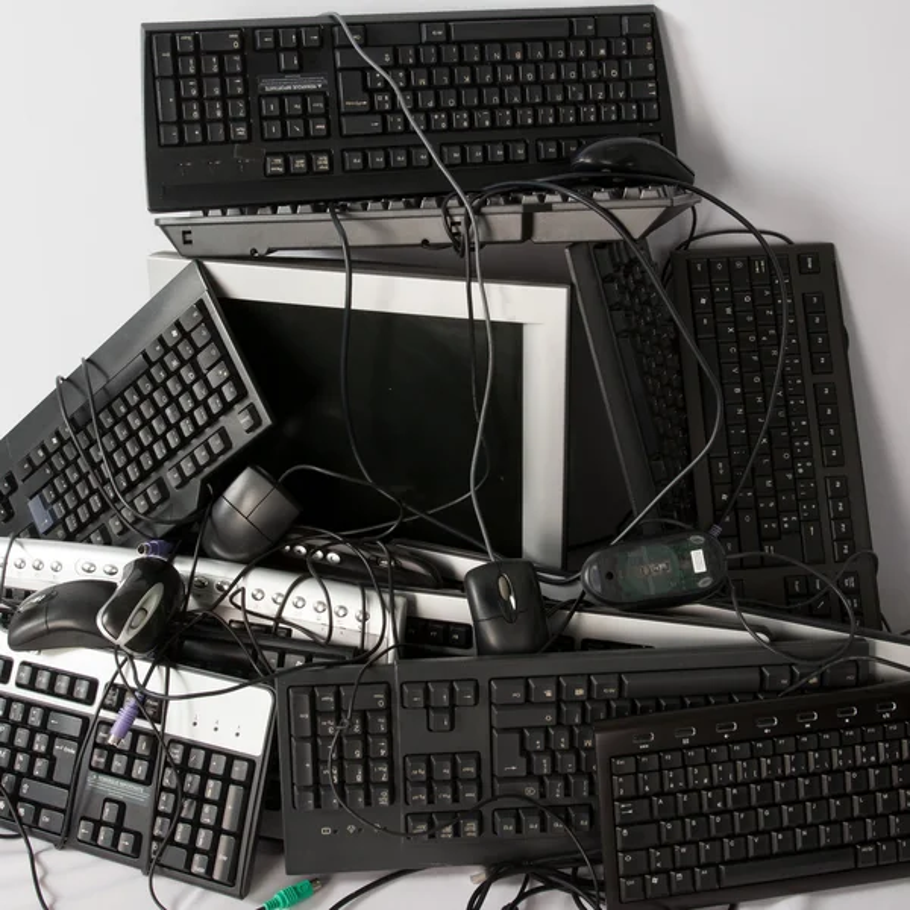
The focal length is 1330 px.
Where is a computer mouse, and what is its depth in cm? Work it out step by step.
Location: (655, 571)
Edge pixels: (581, 581), (725, 561)
Apparent span = √((725 − 581)² + (581 − 561)²) = 145 px
Actual span ≈ 10.8 cm
Depth = focal length × actual span / apparent span = 1330 × 10.8 / 145 = 99.1 cm
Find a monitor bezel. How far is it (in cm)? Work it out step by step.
Location: (440, 305)
Edge pixels: (155, 254), (564, 426)
Apparent span = √((564 − 155)² + (426 − 254)²) = 444 px
Actual span ≈ 34.1 cm
Depth = focal length × actual span / apparent span = 1330 × 34.1 / 444 = 102.1 cm
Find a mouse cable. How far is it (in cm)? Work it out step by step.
Location: (478, 276)
Edge pixels: (342, 17), (492, 558)
Apparent span = √((492 − 342)² + (558 − 17)²) = 561 px
Actual span ≈ 42.7 cm
Depth = focal length × actual span / apparent span = 1330 × 42.7 / 561 = 101.2 cm
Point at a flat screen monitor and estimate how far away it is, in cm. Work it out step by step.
Location: (408, 395)
Edge pixels: (149, 263), (627, 508)
Apparent span = √((627 − 149)² + (508 − 263)²) = 537 px
Actual span ≈ 42.8 cm
Depth = focal length × actual span / apparent span = 1330 × 42.8 / 537 = 106.0 cm
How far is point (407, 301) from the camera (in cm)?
101.9
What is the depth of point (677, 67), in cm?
108.8
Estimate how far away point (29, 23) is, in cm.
109.5
